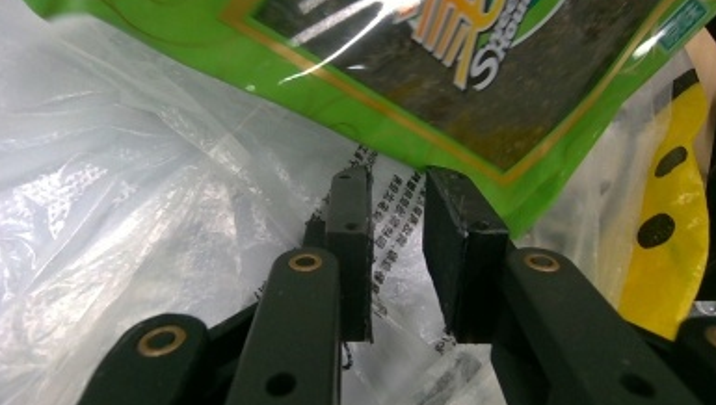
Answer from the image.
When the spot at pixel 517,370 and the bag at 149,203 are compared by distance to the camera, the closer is the spot at pixel 517,370.
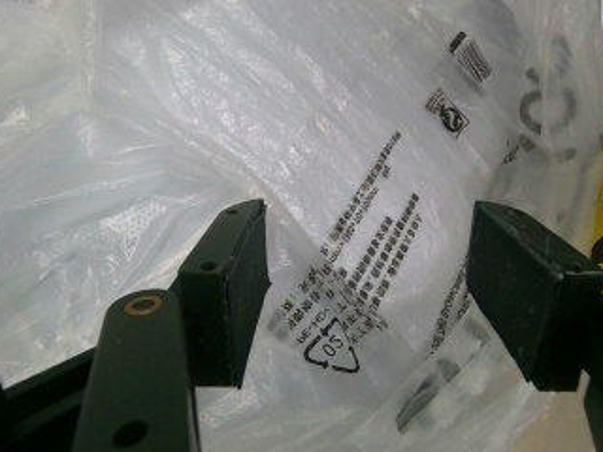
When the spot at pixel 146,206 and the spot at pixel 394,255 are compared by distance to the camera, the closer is the spot at pixel 146,206.
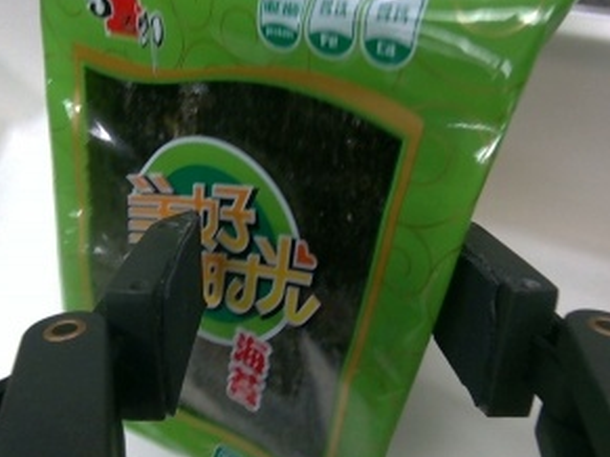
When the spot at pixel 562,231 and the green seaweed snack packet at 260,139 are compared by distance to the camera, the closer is the green seaweed snack packet at 260,139.
